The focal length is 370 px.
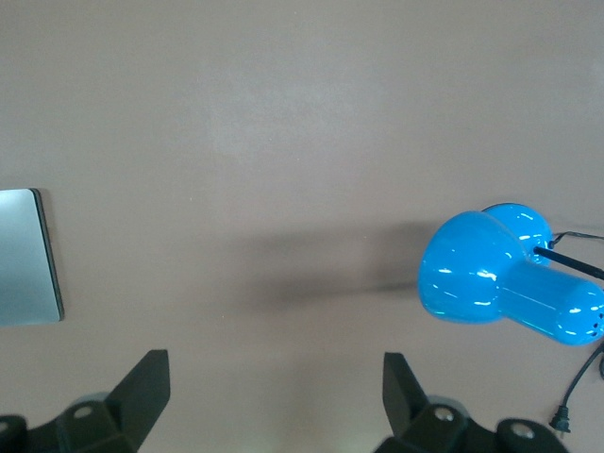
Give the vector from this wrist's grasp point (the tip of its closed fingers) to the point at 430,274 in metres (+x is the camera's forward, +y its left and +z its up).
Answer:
(0.173, -0.128, 0.017)

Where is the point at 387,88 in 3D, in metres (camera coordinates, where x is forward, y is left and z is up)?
(0.515, -0.117, 0.198)

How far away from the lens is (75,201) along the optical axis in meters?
0.544

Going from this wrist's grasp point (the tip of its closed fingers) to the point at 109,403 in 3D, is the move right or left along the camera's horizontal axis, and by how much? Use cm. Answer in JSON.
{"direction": "left", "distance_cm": 5.1}

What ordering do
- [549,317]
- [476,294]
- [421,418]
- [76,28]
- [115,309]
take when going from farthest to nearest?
[115,309], [76,28], [476,294], [549,317], [421,418]

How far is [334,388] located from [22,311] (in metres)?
0.511

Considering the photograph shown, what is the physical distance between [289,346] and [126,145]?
1.291ft

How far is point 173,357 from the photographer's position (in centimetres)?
59.0

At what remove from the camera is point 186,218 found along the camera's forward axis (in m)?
0.549

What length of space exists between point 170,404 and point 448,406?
2.019ft

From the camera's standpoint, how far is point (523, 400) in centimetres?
60.4

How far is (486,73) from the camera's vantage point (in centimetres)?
51.1

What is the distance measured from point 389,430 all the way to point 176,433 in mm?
361

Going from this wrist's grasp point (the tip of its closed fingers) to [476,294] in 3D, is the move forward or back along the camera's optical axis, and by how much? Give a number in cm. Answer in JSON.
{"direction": "forward", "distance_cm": 15.2}

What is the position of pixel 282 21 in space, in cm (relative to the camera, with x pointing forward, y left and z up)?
(50.0, 3.0, 28.5)

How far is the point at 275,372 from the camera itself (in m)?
0.595

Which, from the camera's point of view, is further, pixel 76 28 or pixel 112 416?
pixel 76 28

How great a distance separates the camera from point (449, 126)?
52.5cm

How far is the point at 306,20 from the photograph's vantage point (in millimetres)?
499

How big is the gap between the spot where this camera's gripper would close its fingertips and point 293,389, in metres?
0.483

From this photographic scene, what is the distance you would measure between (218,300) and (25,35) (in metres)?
0.462

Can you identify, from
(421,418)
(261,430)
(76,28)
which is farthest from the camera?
(261,430)

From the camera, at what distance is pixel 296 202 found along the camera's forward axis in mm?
544

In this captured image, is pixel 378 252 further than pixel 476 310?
Yes

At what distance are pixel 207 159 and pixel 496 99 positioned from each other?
0.425m

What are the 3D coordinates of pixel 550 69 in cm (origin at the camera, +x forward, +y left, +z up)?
(51.0, -34.8, 22.4)

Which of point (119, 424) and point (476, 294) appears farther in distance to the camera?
point (476, 294)
